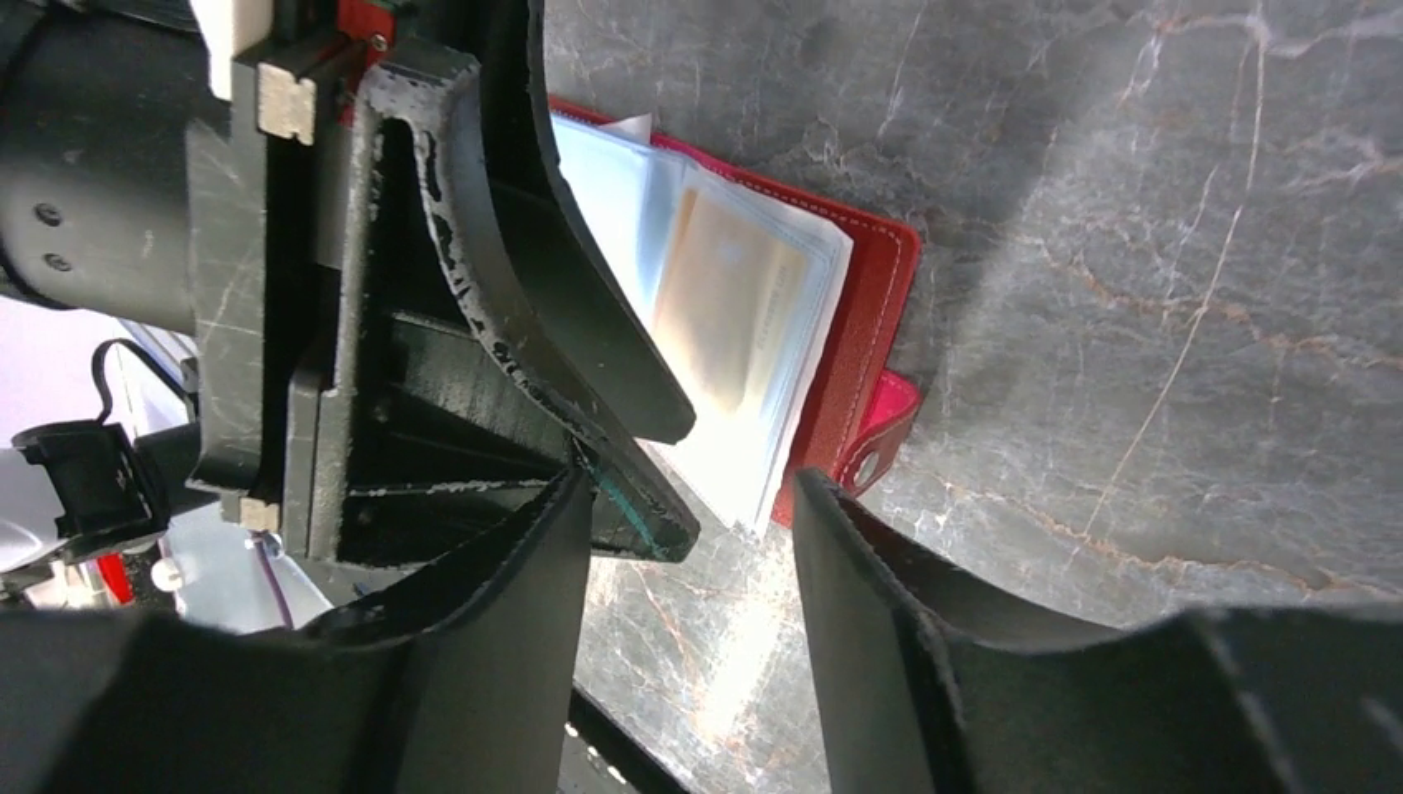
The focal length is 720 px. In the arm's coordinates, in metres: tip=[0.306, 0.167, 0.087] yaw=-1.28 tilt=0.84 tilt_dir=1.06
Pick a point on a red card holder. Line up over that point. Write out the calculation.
Red card holder: at (864, 401)
Spot straight below the gripper: (838, 402)
Error right in the image ≈ 0.007 m
Error up in the image ≈ 0.002 m
Image right, in the arm's axes = (cos(yaw), sin(yaw)) = (cos(-1.28), sin(-1.28)) = (0.287, -0.958)
Image up, in the arm's axes = (-sin(yaw), cos(yaw)) = (0.958, 0.287)
Move = error right × image right + error up × image up = 0.007 × (0.287, -0.958) + 0.002 × (0.958, 0.287) = (0.004, -0.006) m
Target = tip + move = (0.306, 0.167) + (0.004, -0.006) = (0.310, 0.161) m
Length of the move = √(0.004² + (-0.006)²) = 0.007 m
Lined up before moving (within 0.02 m)? 0.007 < 0.02, so yes
